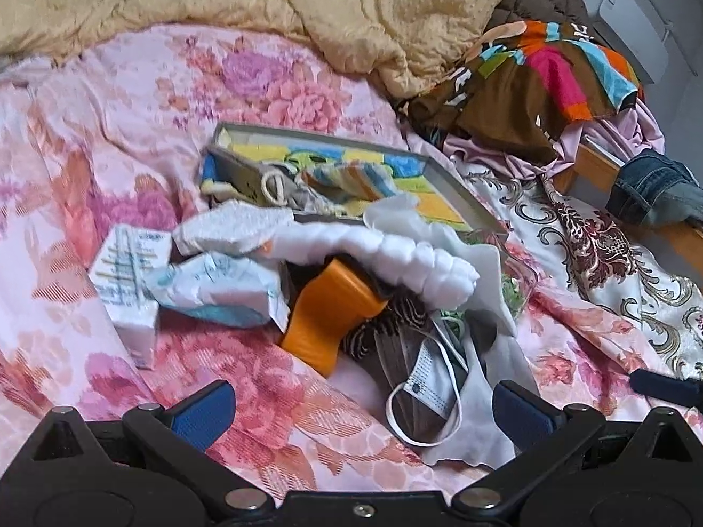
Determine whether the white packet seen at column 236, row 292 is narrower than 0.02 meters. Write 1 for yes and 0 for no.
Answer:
0
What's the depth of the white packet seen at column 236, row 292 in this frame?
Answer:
Roughly 22.5 centimeters from the viewpoint.
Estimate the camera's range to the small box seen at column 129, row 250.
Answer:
Roughly 24.3 centimeters from the viewpoint.
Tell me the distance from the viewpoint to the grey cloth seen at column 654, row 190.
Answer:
About 50.1 centimeters from the camera.
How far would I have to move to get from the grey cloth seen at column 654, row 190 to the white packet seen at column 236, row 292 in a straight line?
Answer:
approx 62.4 centimeters
